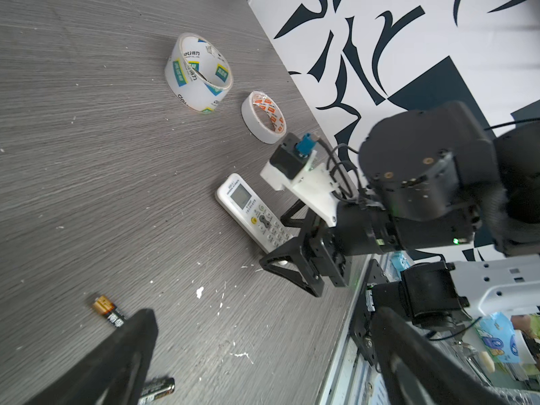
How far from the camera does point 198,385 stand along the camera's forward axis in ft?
0.682

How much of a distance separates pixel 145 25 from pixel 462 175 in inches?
16.34

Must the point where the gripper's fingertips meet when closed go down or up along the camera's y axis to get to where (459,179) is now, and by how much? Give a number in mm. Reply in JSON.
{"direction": "up", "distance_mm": 62}

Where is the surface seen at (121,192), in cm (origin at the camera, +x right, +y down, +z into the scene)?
(-14.7, -0.9, 21.7)

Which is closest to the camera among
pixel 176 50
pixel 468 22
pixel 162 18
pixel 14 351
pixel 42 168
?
pixel 14 351

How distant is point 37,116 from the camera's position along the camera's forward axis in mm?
190

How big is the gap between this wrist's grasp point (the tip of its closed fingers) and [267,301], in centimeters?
21.0

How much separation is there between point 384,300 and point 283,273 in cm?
24.9

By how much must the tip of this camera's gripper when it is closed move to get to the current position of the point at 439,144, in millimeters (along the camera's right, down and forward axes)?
(105, -80, 42)

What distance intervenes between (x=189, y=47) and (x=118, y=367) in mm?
362

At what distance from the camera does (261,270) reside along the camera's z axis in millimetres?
305

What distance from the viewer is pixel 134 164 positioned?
0.235m

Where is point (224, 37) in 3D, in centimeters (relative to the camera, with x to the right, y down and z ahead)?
(-9.4, -31.9, 45.3)

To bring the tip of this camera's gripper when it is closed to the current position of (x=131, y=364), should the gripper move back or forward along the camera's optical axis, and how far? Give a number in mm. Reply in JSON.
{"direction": "back", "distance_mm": 18}

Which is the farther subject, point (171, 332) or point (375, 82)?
point (375, 82)

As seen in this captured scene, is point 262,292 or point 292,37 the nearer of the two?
point 262,292

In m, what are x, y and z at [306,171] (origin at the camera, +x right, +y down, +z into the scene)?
(0.036, -0.029, 0.225)

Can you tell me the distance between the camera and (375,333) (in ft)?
0.313

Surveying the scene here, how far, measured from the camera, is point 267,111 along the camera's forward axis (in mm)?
453

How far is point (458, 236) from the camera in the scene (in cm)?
19.0

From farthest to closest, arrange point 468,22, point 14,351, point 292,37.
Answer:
point 292,37, point 468,22, point 14,351

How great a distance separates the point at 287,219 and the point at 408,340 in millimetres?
266

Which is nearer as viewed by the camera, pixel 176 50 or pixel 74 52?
pixel 74 52

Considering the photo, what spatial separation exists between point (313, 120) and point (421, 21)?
0.960 ft

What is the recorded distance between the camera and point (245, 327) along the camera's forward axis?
260 mm

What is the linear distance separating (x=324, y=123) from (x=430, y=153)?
1.894 ft

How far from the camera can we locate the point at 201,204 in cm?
27.6
